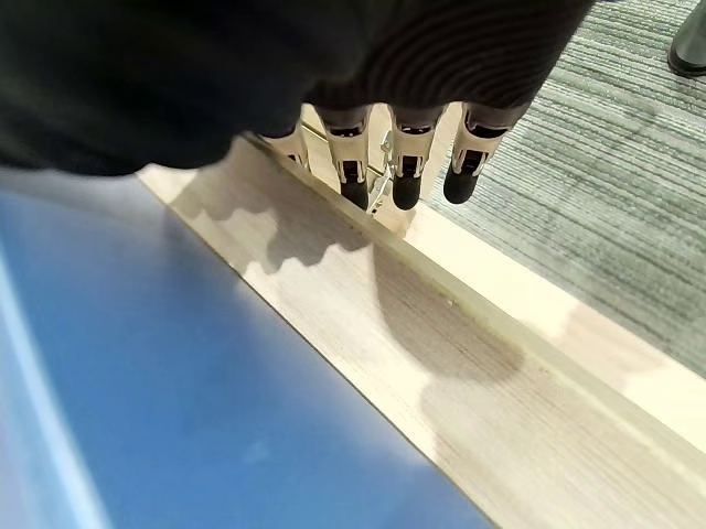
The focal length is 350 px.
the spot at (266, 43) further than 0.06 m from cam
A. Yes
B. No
B.
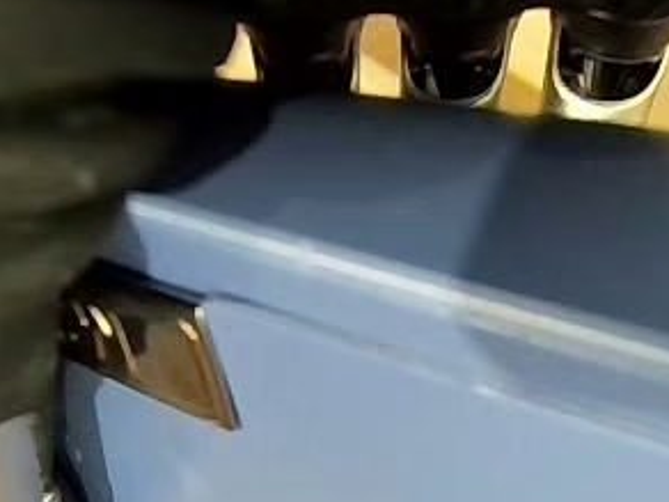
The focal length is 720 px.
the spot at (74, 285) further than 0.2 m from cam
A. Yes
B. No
B.
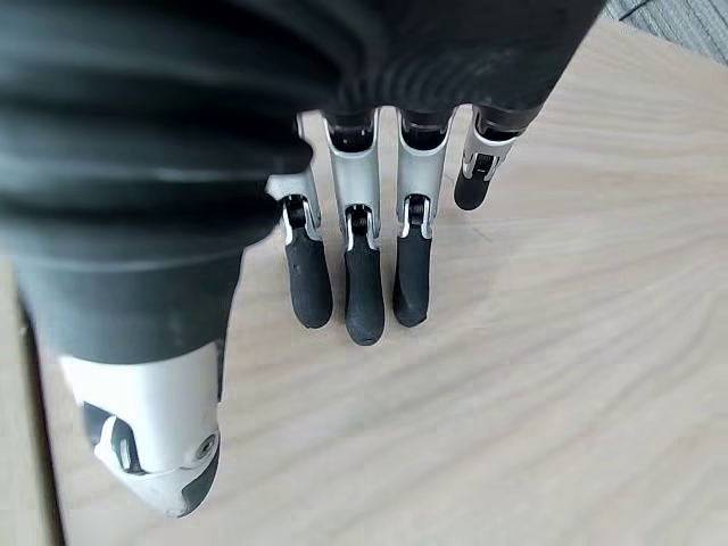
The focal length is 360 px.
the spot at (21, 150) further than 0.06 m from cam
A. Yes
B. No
B.
